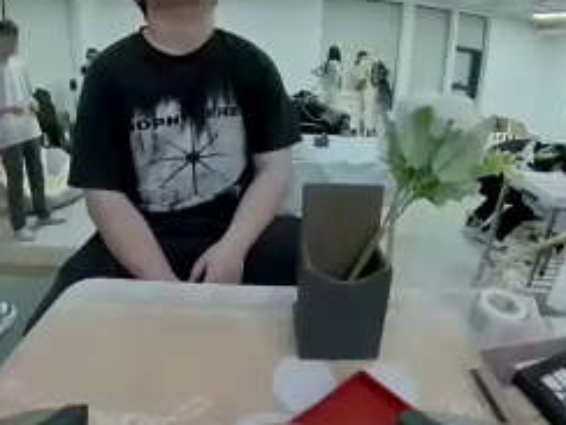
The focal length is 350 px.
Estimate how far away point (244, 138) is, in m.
0.736
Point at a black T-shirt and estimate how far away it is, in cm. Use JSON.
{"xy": [140, 149], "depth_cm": 66.9}
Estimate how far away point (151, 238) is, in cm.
66.7
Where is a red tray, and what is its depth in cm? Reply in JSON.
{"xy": [358, 412], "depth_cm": 26.4}
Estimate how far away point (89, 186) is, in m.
0.651
